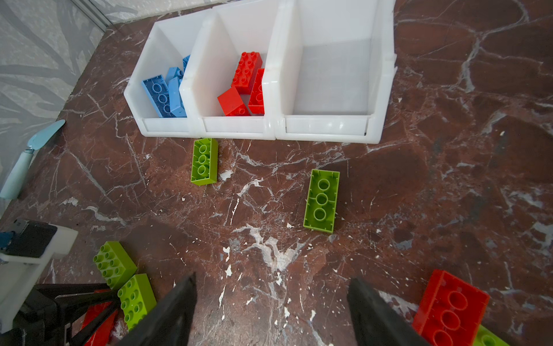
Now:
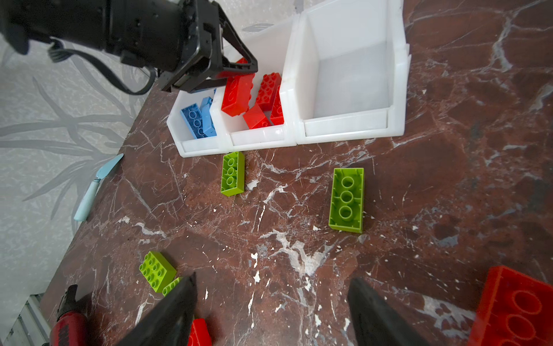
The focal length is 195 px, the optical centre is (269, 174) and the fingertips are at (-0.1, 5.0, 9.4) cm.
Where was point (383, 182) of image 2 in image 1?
[355, 186]
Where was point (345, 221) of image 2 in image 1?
[318, 222]
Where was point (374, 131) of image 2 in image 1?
[352, 136]
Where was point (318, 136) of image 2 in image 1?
[298, 134]
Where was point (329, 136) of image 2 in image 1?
[309, 135]
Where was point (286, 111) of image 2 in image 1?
[267, 104]
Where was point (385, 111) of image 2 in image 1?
[366, 119]
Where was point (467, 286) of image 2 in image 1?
[414, 283]
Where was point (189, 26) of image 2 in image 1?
out of view
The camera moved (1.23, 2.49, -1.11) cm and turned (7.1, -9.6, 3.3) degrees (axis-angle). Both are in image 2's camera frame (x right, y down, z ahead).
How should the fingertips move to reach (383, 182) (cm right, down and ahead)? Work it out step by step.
Match in image 1: (355, 186)
Lens distortion: small
With the camera's turn undone = (355, 186) rotated by (-7.1, 9.6, -3.3) degrees = (401, 206)
Shift in y = 206 − 182 = 24 px
Pixels from centre = 206 − 174 = 32 px
Depth = (focal length × move down − pixels from centre × move ahead) / shift = (195 × 2.49 − 32 × (-1.11)) / 24 = (485.55 − (-35.52)) / 24 = 521.07 / 24 = 21.7 cm
Right of the camera = (x − centre x) × depth / focal length = (383 − 269) × 21.7 / 195 = 12.7 cm
Down from the camera = (y − centre y) × depth / focal length = (182 − 174) × 21.7 / 195 = 0.9 cm
From the fingertips = (right, down, depth) − fingertips = (12.7, 0.9, 21.7) − (-0.1, 5.0, 9.4) = (12.8, -4.1, 12.3) cm
Between the fingers? no
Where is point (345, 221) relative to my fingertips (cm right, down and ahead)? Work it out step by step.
Match in image 1: (318, 222)
Lens distortion: small
With the camera's turn undone = (318, 222) rotated by (-7.1, 9.6, -3.3) degrees = (361, 248)
Shift in y = 248 − 221 = 27 px
Pixels from centre = 248 − 174 = 74 px
Depth = (focal length × move down − pixels from centre × move ahead) / shift = (195 × 2.49 − 74 × (-1.11)) / 27 = (485.55 − (-82.14)) / 27 = 567.69 / 27 = 21.0 cm
Right of the camera ≈ 8.2 cm
Down from the camera ≈ 4.7 cm
From the fingertips = (right, down, depth) − fingertips = (8.2, 4.7, 21.0) − (-0.1, 5.0, 9.4) = (8.3, -0.3, 11.6) cm
Between the fingers? no
